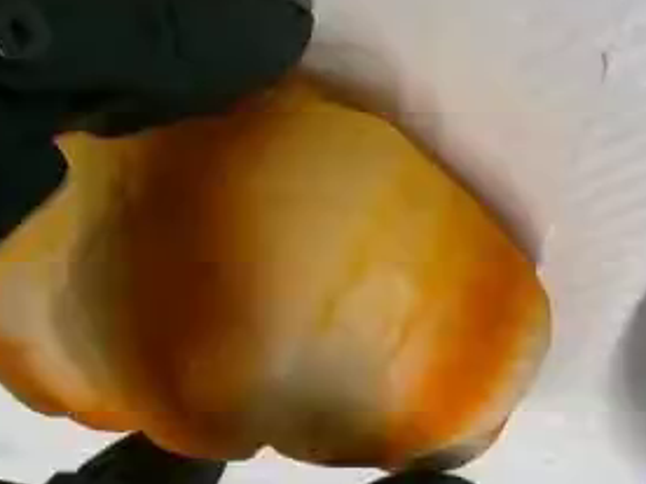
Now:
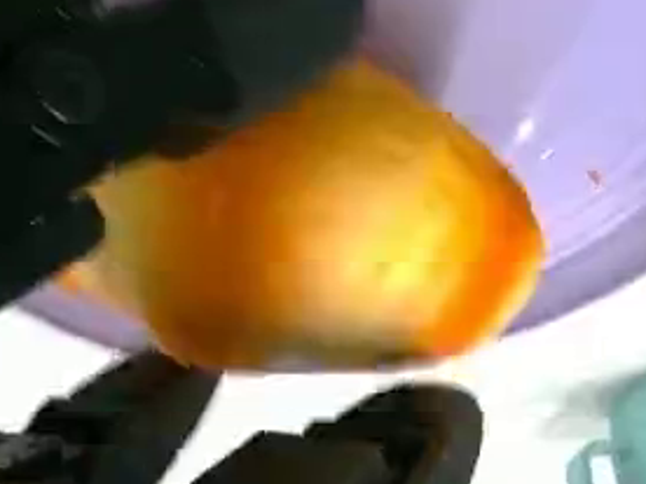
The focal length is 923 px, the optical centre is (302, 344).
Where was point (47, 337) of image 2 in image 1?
out of view
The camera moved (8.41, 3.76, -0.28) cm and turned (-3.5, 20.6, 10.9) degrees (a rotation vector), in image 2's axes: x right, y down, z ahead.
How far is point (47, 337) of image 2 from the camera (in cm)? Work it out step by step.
Match in image 1: out of view, so can't triangulate
Depth by eye ≈ 29.2 cm
